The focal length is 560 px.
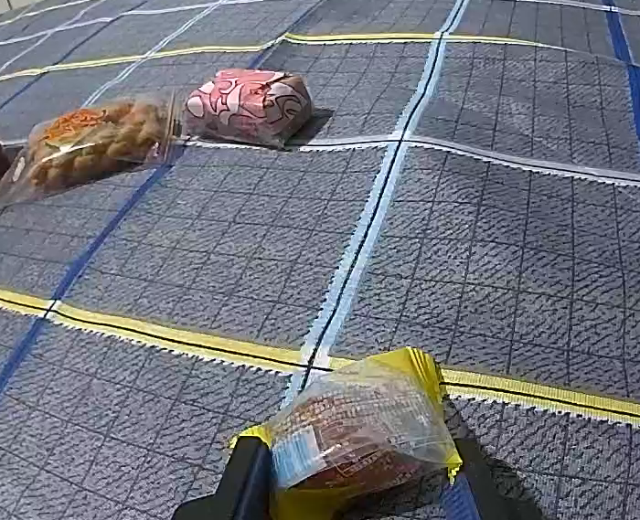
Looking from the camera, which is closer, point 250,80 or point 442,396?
point 442,396

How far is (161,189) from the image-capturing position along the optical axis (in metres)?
0.23

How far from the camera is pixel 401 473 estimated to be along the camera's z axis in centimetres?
10.8

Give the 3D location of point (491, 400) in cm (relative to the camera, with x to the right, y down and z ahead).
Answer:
(4.3, 3.5, 13.5)

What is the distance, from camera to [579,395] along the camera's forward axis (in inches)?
5.15

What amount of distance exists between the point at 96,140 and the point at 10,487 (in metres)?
0.16

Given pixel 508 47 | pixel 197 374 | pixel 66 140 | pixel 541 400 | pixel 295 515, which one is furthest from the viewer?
pixel 508 47

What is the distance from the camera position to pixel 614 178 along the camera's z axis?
0.19 metres

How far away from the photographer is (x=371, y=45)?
0.31 m

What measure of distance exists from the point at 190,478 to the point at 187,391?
0.03 metres

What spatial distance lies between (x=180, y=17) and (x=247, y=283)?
33.9 centimetres

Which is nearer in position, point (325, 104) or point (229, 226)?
point (229, 226)

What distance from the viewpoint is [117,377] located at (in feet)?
0.53

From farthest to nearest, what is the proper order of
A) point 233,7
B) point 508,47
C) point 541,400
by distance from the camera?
point 233,7
point 508,47
point 541,400

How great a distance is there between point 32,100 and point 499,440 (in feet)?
1.26

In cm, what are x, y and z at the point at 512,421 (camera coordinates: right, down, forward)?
(4.8, 4.0, 12.9)

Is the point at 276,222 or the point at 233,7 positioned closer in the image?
the point at 276,222

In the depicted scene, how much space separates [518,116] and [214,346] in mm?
162

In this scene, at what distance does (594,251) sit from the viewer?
166mm

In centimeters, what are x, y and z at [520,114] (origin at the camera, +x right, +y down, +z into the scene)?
(8.7, -6.6, 23.2)

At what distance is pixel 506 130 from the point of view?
224mm

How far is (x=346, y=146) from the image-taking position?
0.23 m

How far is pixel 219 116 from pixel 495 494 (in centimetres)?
19.7
